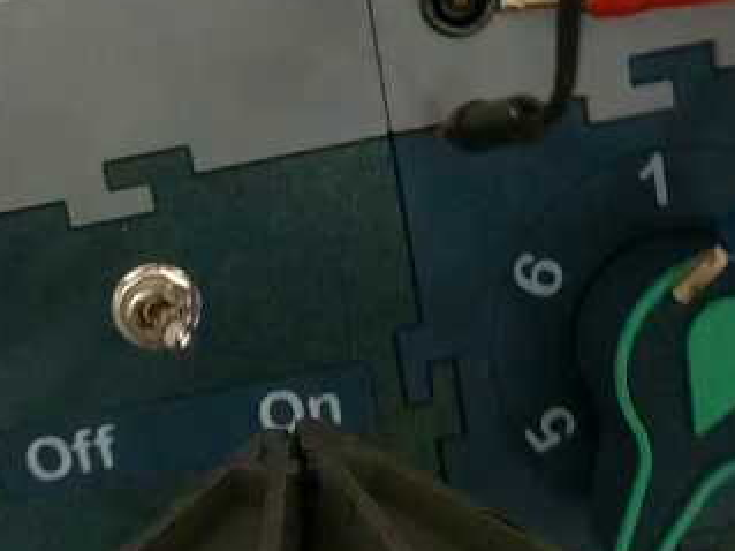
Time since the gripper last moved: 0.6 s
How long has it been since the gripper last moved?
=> 0.6 s
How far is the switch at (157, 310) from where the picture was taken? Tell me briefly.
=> It's 7.5 inches away.
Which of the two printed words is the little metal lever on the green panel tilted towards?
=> It is tilted towards the word On.
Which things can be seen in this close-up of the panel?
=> Toggle switch, numbered dial, printed labels, dark cable, gripper tip
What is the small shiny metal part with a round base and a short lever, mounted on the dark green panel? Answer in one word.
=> Switch
